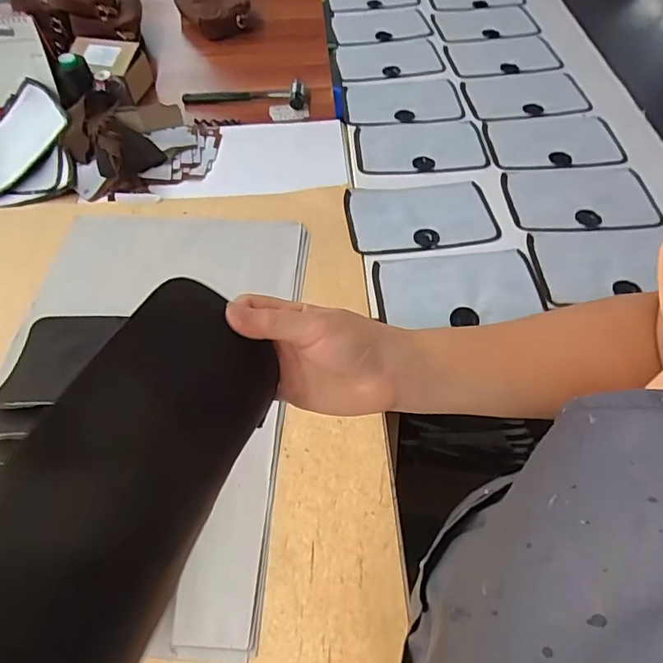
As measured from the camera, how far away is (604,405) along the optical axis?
8.67 inches

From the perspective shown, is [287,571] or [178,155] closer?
[287,571]

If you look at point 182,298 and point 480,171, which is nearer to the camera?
point 182,298

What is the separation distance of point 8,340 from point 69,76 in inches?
19.05

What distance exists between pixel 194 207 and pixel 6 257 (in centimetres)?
28.4

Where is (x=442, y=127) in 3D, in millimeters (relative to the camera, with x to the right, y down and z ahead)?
(201, -367, 903)

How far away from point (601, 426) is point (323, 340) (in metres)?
0.146

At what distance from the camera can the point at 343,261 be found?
713 millimetres

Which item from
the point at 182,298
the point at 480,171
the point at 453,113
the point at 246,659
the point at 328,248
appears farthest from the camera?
the point at 453,113

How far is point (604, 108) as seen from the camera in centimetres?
88.8

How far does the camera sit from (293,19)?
1.146 meters

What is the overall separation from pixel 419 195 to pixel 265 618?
24.52 inches

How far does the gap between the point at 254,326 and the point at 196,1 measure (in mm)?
1082

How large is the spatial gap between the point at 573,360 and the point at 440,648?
19.3 centimetres

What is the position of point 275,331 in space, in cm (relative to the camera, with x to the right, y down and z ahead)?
(-3.2, 0.0, 29.1)

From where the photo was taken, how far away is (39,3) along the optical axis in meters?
0.947

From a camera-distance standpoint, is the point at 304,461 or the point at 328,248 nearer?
the point at 304,461

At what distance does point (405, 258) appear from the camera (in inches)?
28.34

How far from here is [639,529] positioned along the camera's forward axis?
6.84 inches

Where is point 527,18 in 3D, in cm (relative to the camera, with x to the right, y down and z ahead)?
(43.0, -68.7, 110.0)

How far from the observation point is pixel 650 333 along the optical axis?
0.324 metres

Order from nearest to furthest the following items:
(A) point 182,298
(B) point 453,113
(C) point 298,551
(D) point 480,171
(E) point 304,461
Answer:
1. (A) point 182,298
2. (C) point 298,551
3. (E) point 304,461
4. (D) point 480,171
5. (B) point 453,113

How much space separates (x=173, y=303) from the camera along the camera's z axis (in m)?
0.277
